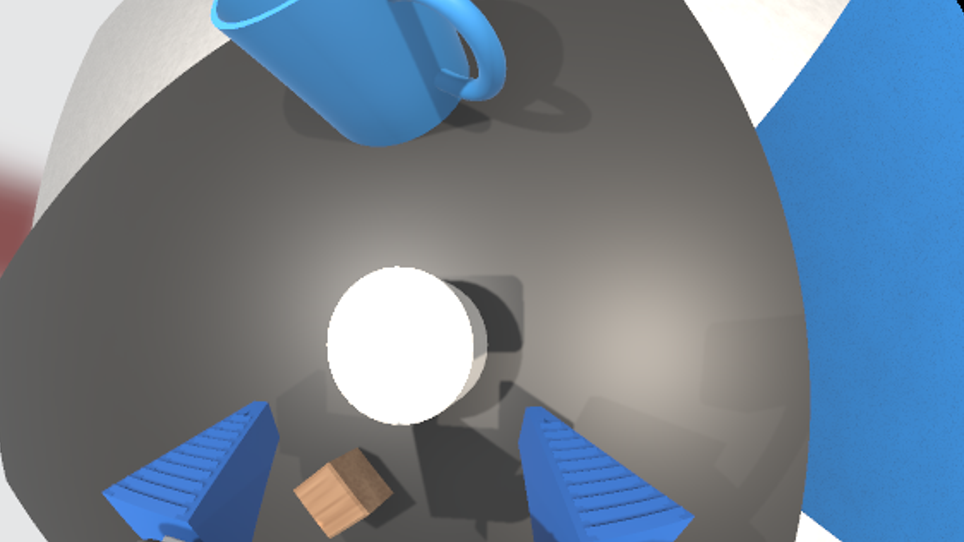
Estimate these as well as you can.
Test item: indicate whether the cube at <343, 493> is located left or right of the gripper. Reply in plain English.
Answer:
With respect to the fingers, the cube at <343, 493> is located on the left.
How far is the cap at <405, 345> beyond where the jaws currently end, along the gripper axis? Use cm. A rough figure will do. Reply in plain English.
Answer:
Along the tool axis, the cap at <405, 345> sits beyond the tool tip by 3 centimeters.
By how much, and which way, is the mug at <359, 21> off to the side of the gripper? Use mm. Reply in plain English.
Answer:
The left/right gap between the gripper fingers and the mug at <359, 21> measures 13 millimeters left.
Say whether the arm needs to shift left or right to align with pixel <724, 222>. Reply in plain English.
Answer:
Relative to the end effector, pixel <724, 222> falls on the right.
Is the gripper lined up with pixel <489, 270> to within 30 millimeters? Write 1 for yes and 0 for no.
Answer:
0
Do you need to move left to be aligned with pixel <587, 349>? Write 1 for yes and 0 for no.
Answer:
0
